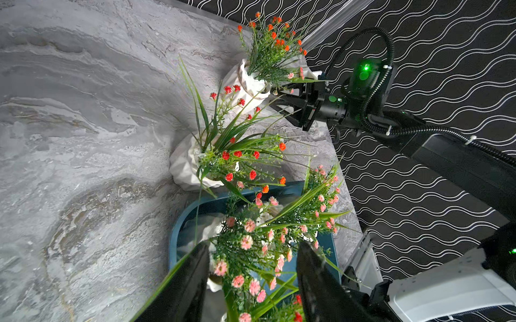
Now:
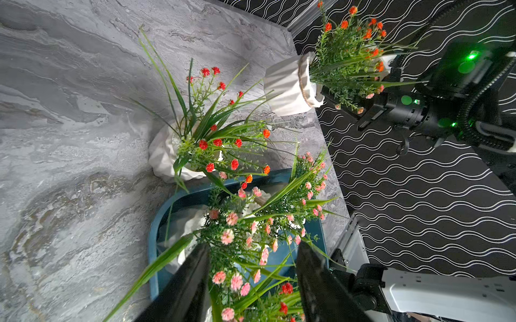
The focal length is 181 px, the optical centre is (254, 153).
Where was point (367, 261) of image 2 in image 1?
[381, 281]
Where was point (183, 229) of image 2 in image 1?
[201, 235]
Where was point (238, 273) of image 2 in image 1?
[255, 279]
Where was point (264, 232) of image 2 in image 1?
[279, 241]
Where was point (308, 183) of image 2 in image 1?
[321, 195]
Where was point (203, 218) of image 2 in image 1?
[219, 226]
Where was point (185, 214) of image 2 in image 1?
[203, 221]
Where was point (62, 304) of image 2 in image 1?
[88, 301]
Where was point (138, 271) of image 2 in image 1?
[156, 275]
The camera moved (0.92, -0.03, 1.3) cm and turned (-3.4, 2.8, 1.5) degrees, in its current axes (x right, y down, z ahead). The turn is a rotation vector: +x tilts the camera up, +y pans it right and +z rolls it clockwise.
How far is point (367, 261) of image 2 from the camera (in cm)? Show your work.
Same point in image 1: (381, 281)
Lens distortion: small, but non-square pixels can throw off triangulation
Depth ≈ 71.0 cm
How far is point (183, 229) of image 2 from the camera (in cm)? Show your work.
Same point in image 1: (201, 235)
Lens distortion: small
Corrected for the turn = (201, 235) rotated by (3.4, -2.8, -1.5) degrees = (195, 225)
Shift in x = 195 − 183 = 12 px
Pixels from centre = 195 − 254 = -59 px
Depth = (focal length × move right − pixels from centre × move ahead) / shift = (181 × 0.92 − (-59) × 1.3) / 12 = (166.52 − (-76.7)) / 12 = 243.22 / 12 = 20.3 cm
